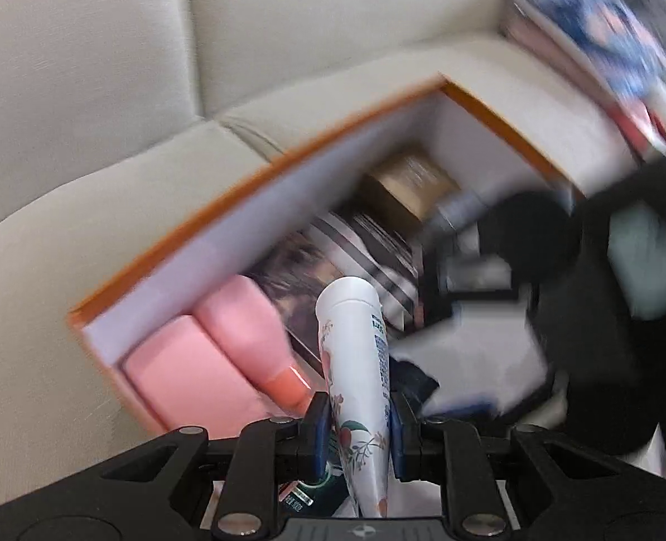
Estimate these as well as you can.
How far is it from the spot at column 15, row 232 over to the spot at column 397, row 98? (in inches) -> 13.5
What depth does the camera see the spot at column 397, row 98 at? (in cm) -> 26.7
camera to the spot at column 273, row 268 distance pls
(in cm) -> 28.3
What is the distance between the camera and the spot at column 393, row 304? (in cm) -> 29.8
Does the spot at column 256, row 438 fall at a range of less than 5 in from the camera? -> Yes.
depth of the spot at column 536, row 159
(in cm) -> 28.8
